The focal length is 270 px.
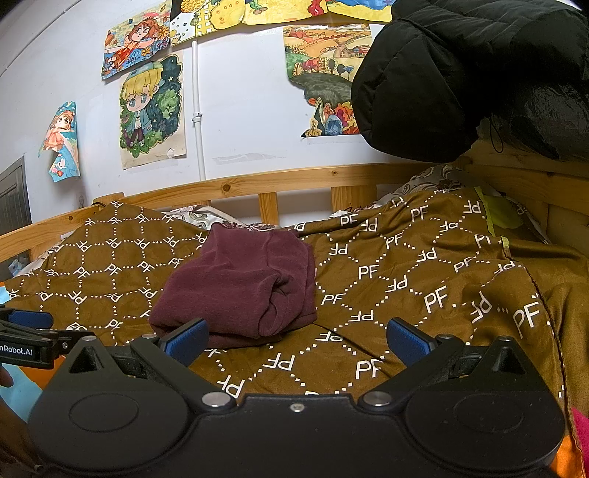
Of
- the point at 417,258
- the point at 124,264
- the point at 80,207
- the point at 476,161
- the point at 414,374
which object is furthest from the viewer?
the point at 80,207

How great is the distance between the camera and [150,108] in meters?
0.696

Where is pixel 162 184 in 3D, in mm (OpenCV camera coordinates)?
(-425, -217, 769)

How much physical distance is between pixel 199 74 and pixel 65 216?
57.0 cm

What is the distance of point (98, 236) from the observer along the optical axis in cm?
49.4

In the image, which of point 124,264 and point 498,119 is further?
point 124,264

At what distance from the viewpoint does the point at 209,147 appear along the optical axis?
2.408 ft

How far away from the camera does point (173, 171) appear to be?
75.6 cm

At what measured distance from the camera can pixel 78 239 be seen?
46.0 centimetres

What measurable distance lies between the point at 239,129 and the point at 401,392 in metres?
0.786

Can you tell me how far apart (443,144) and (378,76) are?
0.533 ft

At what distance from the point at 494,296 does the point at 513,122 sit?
1.003 feet

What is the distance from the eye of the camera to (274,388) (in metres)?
0.258

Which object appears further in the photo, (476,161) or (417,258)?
(476,161)

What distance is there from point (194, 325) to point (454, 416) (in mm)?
108

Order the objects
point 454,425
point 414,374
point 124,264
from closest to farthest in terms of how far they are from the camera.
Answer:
point 454,425
point 414,374
point 124,264

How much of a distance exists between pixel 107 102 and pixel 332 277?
955 mm

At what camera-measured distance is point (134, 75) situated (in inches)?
25.87

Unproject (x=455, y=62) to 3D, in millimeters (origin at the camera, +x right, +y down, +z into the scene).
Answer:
(247, -301, 301)

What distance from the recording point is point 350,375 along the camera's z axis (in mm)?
263

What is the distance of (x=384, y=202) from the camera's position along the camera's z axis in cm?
59.1

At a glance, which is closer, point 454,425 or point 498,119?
point 454,425

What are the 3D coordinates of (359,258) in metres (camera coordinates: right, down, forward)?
(0.103, 0.008, 0.455)
